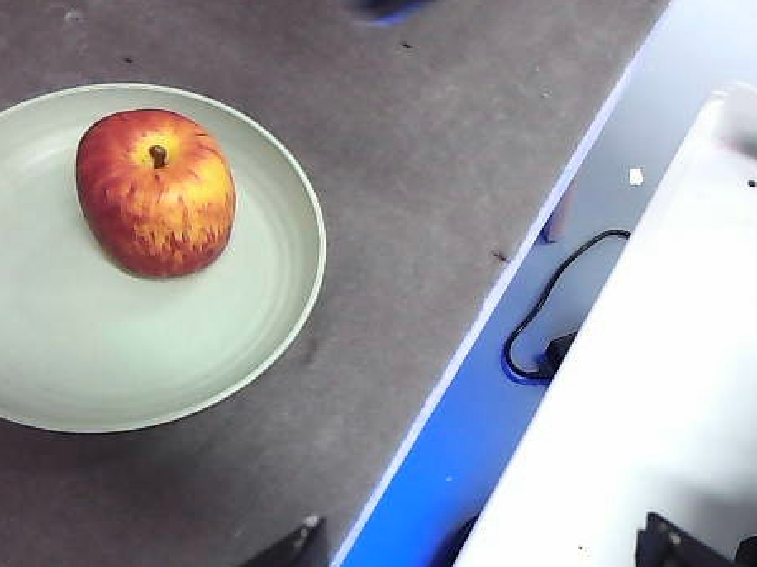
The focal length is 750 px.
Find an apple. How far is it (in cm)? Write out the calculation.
Pixel: (156, 190)
Edges: (148, 107), (164, 277)
Span in the image = √((164 - 148)² + (277 - 107)²) = 171 px
True span ≈ 7.9 cm
Depth = focal length · true span / span in the image = 750 · 7.9 / 171 = 34.6 cm
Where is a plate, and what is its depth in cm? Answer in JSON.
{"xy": [258, 306], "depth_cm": 38.4}
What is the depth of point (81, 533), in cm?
33.7
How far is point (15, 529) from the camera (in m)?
0.333
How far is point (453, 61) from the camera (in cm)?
47.5
